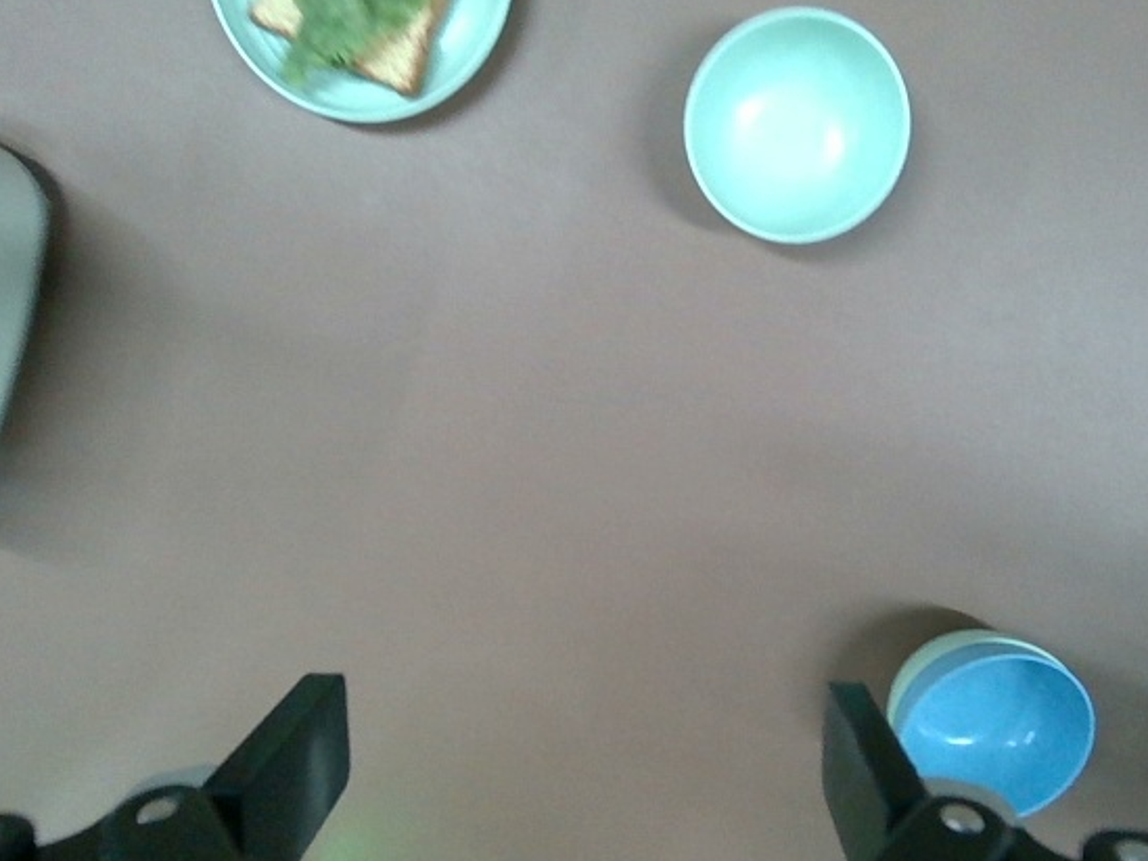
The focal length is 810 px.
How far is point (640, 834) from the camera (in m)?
0.644
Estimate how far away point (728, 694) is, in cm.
61.8
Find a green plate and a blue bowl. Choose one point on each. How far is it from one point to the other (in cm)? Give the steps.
Green plate: pixel (471, 28), depth ≈ 52.9 cm
Blue bowl: pixel (795, 118), depth ≈ 52.8 cm
Gap in the image plane ≈ 22.0 cm
Depth gap = 52.9 - 52.8 = 0.1 cm
Total distance = √(gap in the image plane² + depth gap²) = √(22.0² + 0.1²) = 22.0 cm
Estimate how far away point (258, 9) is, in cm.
51.6
